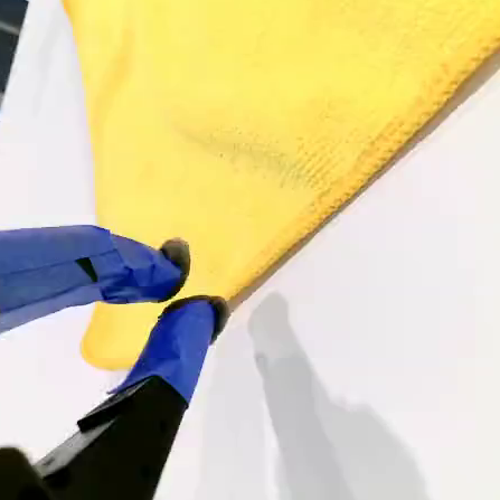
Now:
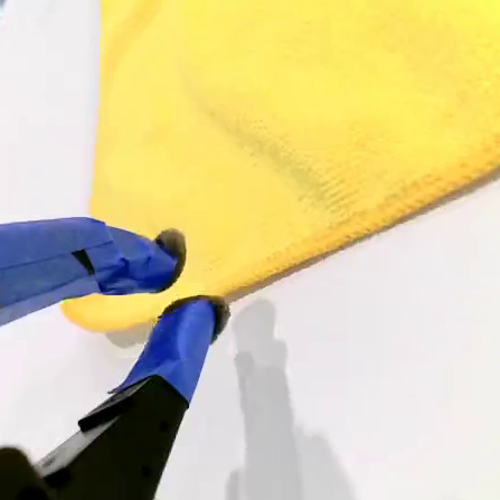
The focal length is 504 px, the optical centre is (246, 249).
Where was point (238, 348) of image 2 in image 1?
[256, 348]
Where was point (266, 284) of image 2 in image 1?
[266, 278]
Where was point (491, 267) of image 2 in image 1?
[470, 193]
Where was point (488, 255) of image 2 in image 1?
[464, 182]
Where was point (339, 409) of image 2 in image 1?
[358, 379]
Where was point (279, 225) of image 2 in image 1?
[266, 216]
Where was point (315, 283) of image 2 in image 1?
[311, 262]
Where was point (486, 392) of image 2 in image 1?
[493, 317]
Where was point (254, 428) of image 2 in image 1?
[282, 423]
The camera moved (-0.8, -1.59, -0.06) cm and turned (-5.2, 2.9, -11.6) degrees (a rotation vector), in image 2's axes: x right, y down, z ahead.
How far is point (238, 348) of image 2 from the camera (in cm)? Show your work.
Same point in image 1: (256, 348)
Lens distortion: small
Corrected for the turn = (256, 348) rotated by (5.2, -2.9, 11.6) degrees = (215, 299)
Shift in y = 299 − 348 = -49 px
Pixels from centre = 299 − 249 = 50 px
Depth = (focal length × move down − pixels from centre × move ahead) / shift = (504 × (-1.59) − 50 × (-0.06)) / (-49) = (-801.36 − (-3)) / (-49) = -798.36 / (-49) = 16.3 cm
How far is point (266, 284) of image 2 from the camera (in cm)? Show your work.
Same point in image 1: (266, 278)
Lens distortion: small
Corrected for the turn = (266, 278) rotated by (5.2, -2.9, 11.6) degrees = (239, 233)
Shift in y = 233 − 284 = -51 px
Pixels from centre = 233 − 249 = -16 px
Depth = (focal length × move down − pixels from centre × move ahead) / shift = (504 × (-1.59) − (-16) × (-0.06)) / (-51) = (-801.36 − 0.96) / (-51) = -802.32 / (-51) = 15.7 cm
